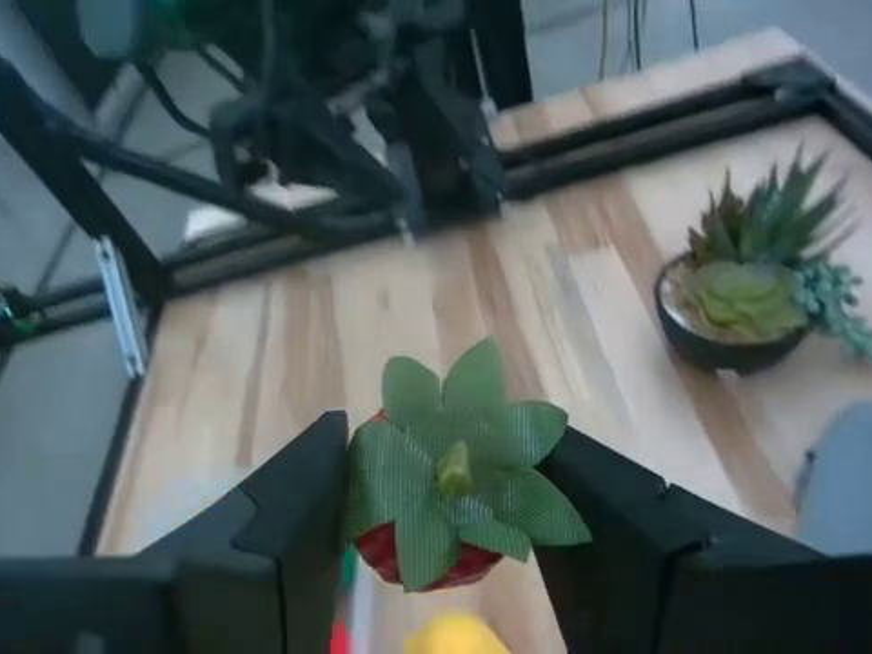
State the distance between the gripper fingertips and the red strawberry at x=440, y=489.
around 2.5 centimetres
